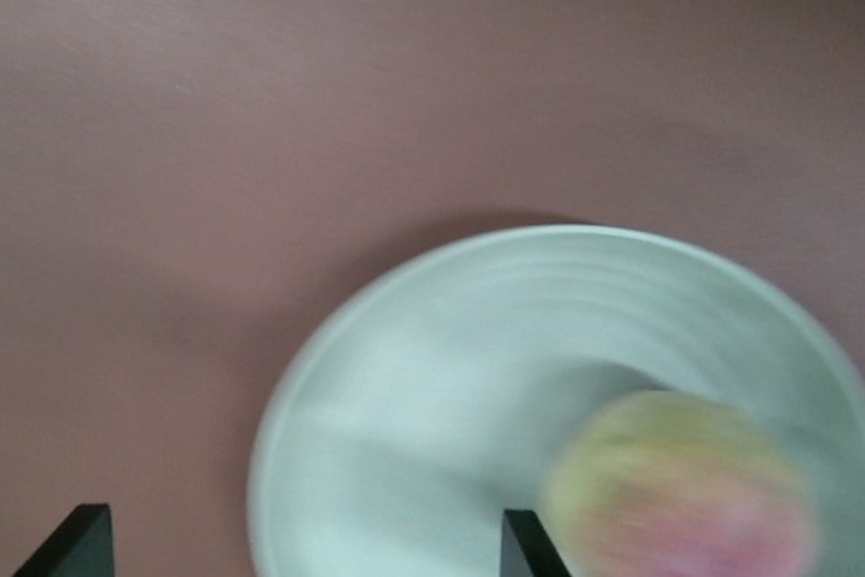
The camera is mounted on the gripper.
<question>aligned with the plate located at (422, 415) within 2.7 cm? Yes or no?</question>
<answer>no</answer>
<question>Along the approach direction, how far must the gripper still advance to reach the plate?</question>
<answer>9.6 cm</answer>
